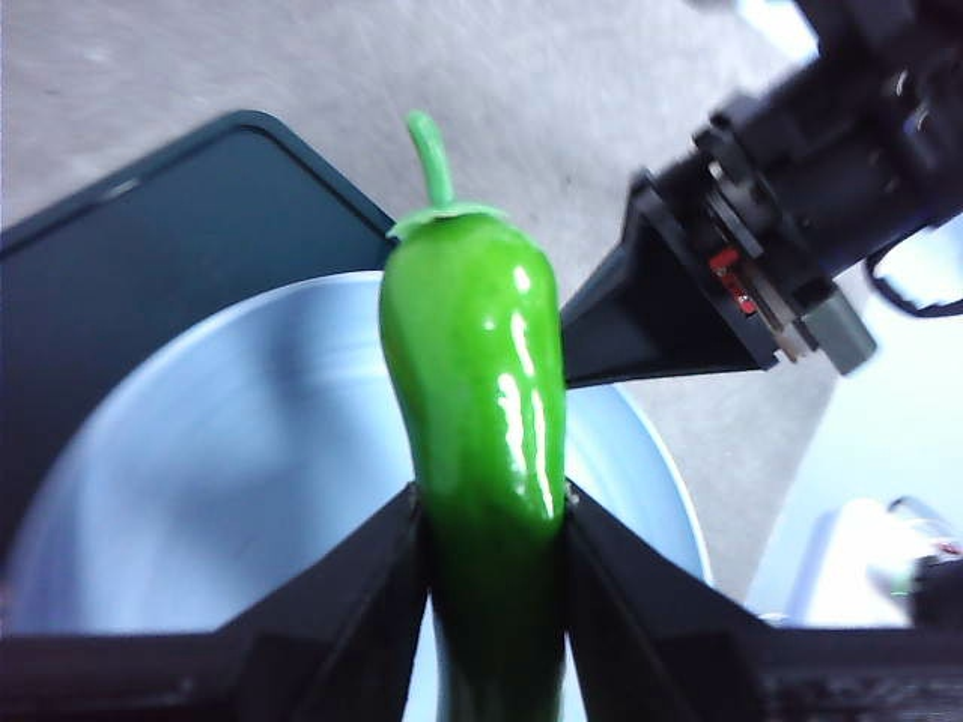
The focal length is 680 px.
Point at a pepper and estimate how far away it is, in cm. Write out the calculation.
Location: (470, 300)
Edges: (405, 423), (564, 409)
Size in the image = √((564 − 405)² + (423 − 409)²) = 160 px
Physical size ≈ 2.7 cm
Depth = focal length × physical size / size in the image = 680 × 2.7 / 160 = 11.5 cm
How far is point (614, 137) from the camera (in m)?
0.55
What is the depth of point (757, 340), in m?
0.22
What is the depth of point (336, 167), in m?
0.43
